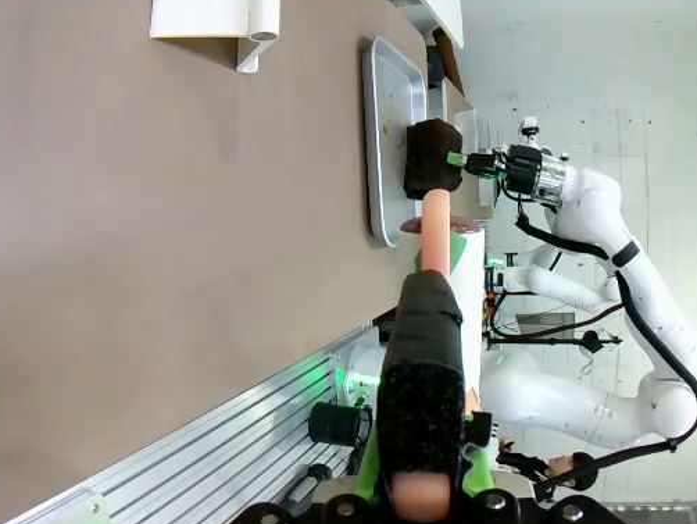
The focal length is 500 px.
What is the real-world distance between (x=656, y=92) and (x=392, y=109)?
306.7 cm

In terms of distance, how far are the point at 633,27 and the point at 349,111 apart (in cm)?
332.3

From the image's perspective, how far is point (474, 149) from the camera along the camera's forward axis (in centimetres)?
229.7

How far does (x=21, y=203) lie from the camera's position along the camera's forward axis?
280 mm

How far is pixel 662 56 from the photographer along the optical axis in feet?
9.455

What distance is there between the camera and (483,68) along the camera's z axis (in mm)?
3487

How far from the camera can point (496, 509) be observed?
3.61 inches

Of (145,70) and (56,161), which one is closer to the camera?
(56,161)

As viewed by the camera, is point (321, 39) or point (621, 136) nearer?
point (321, 39)

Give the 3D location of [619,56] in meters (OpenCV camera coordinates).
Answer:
(1.908, -1.499, 3.022)

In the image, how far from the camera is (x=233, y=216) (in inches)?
19.52

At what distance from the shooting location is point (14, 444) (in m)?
0.264

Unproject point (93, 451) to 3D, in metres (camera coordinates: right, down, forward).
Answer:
(-0.194, 0.138, 0.326)

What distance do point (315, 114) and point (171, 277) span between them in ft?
1.090

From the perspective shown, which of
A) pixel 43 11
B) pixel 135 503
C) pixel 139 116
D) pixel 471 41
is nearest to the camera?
pixel 43 11

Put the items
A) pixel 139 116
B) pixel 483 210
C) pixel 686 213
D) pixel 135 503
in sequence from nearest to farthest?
pixel 139 116
pixel 135 503
pixel 483 210
pixel 686 213

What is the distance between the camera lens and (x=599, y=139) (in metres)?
3.217

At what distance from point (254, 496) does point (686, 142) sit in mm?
3572

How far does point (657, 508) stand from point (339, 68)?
4464mm

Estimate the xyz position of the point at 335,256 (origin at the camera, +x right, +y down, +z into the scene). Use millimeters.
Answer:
(-19, -8, 706)

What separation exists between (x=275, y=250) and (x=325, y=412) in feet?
1.530

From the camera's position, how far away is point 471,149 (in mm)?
2243

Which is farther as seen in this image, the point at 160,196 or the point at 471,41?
the point at 471,41
